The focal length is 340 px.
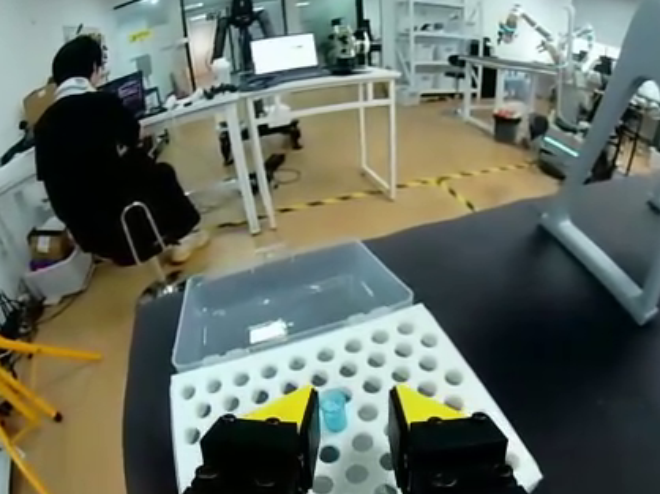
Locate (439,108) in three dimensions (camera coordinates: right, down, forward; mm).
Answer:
(1332, -1741, 3753)

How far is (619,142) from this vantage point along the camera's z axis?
1.983 m

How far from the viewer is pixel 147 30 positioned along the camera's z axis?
12.811ft

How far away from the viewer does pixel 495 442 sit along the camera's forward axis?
0.066 meters

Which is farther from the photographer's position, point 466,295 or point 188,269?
point 188,269

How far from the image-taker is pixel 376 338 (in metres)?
0.152

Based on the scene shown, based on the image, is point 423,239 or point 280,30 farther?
point 280,30

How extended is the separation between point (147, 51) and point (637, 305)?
595.4 cm

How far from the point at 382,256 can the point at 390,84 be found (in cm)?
149.9

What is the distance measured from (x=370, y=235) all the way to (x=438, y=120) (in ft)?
7.385

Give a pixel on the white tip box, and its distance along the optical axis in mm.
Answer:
[289,363], 140 mm

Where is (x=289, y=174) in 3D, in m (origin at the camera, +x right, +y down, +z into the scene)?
(-0.295, -0.529, 2.399)

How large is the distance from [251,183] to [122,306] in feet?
3.836

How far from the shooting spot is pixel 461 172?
2.202 metres

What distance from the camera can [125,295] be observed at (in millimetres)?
1489

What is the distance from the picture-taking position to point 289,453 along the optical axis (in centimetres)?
7.2

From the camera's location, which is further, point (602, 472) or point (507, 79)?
point (507, 79)

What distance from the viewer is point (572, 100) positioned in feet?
6.899
